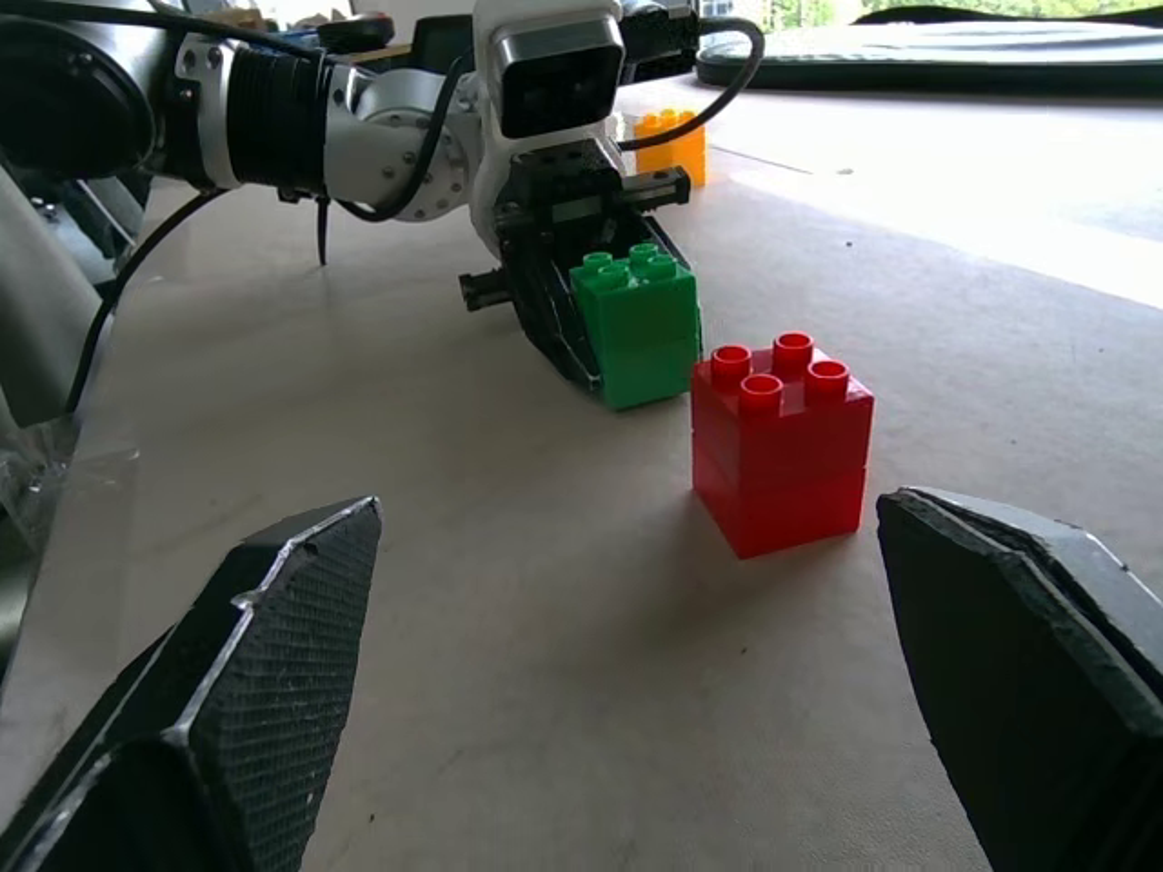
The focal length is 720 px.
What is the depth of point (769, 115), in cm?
55.0
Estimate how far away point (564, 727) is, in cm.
14.0
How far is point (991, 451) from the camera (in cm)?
19.2
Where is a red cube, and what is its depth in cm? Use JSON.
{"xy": [782, 447], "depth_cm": 15.7}
